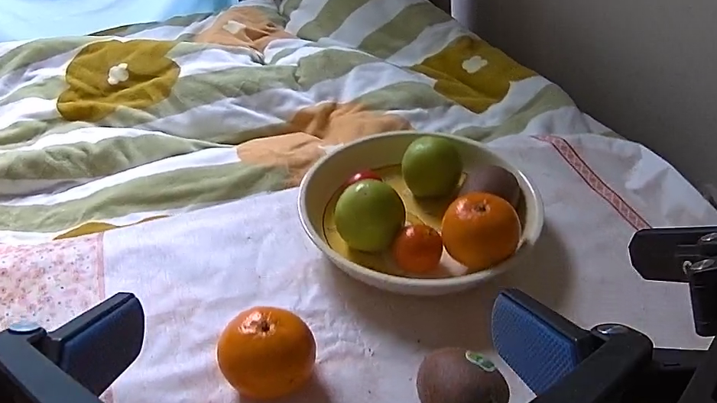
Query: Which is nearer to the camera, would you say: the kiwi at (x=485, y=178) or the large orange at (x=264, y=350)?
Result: Pretty sure it's the large orange.
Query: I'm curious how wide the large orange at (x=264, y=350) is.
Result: It measures about 6.0 cm.
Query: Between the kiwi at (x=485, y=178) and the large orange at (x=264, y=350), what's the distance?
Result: ~23.6 cm
